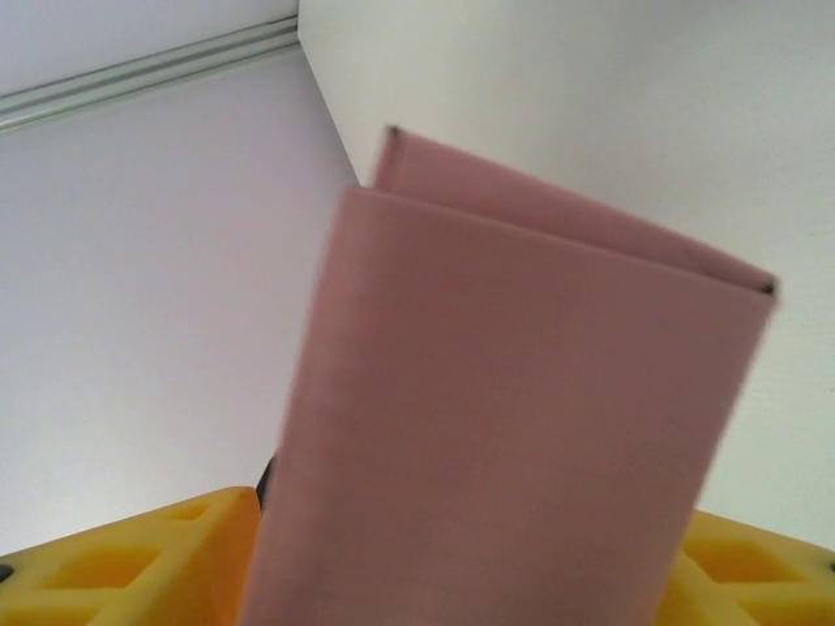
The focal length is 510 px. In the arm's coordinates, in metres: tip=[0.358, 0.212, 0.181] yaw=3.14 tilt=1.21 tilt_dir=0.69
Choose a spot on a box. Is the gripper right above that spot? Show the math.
Box: at (523, 416)
Going straight down, the gripper lands: right of the image
Error right in the image: about 0.002 m
Error up in the image: about 0.046 m
Image right, in the arm's axes = (cos(yaw), sin(yaw)) = (cos(3.14), sin(3.14)) = (-1.000, 0.002)
Image up, in the arm's axes = (-sin(yaw), cos(yaw)) = (-0.002, -1.000)
Move = error right * image right + error up * image up = 0.002 * (-1.000, 0.002) + 0.046 * (-0.002, -1.000) = (-0.002, -0.046) m
Goal = tip + move = (0.358, 0.212) + (-0.002, -0.046) = (0.356, 0.166) m
Length of the move = sqrt((-0.002)^2 + (-0.046)^2) = 0.046 m
Lined up (within 0.02 m)? 0.046 >= 0.02, so no
